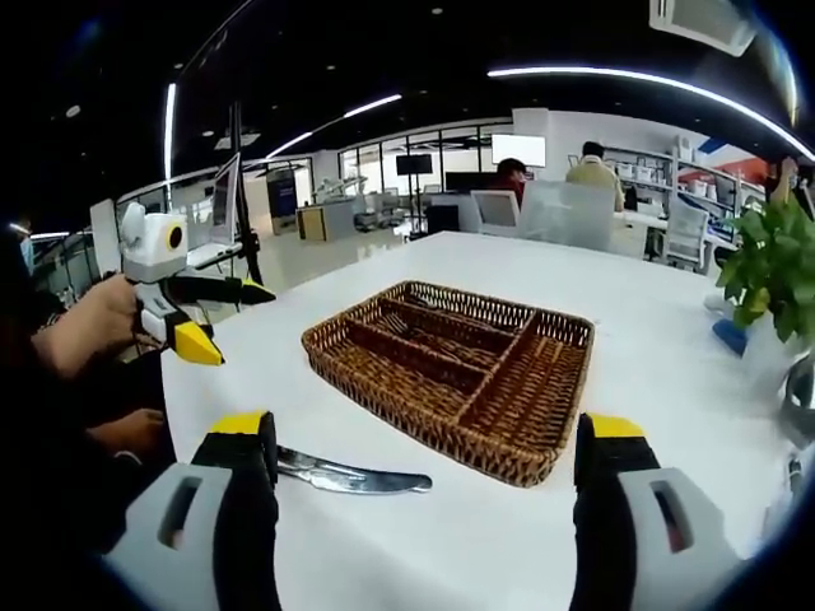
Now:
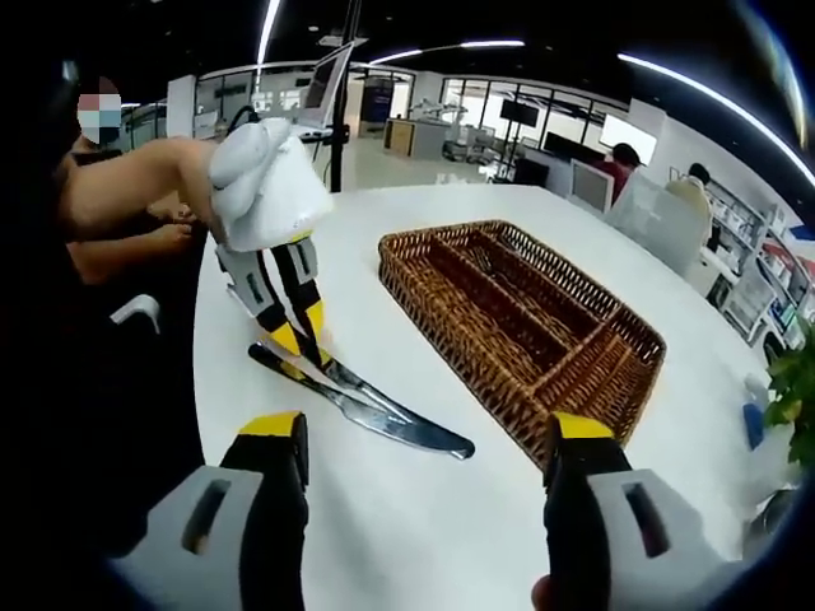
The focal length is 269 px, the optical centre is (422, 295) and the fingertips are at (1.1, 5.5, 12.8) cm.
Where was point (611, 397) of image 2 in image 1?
[554, 394]
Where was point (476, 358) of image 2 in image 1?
[403, 409]
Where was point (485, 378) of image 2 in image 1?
[417, 423]
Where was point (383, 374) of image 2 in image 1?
[334, 448]
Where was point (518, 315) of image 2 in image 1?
[433, 360]
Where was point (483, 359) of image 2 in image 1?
[407, 409]
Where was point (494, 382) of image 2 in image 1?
[424, 423]
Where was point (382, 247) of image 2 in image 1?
[305, 343]
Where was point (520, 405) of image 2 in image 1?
[451, 435]
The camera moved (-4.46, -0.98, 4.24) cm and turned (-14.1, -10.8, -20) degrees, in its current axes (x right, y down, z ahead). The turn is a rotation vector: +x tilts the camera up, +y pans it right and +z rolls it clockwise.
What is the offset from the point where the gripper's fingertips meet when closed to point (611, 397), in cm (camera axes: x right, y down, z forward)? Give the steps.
Match in image 1: (554, 394)
Lens distortion: too large to triangulate
Depth by eye ~ 23.5 cm
Right of the camera ~ 21.7 cm
Down from the camera ~ 11.7 cm
Offset = (right, down, depth) - fingertips = (21.7, 11.7, 23.5) - (1.1, 5.5, 12.8) = (20.6, 6.2, 10.7) cm
Between the fingers? no
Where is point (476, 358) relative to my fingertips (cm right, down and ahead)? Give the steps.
Match in image 1: (403, 409)
Lens distortion: too large to triangulate
Depth by eye ~ 22.4 cm
Right of the camera ~ 4.7 cm
Down from the camera ~ 5.4 cm
Offset = (right, down, depth) - fingertips = (4.7, 5.4, 22.4) - (1.1, 5.5, 12.8) = (3.6, -0.1, 9.6) cm
Between the fingers? no
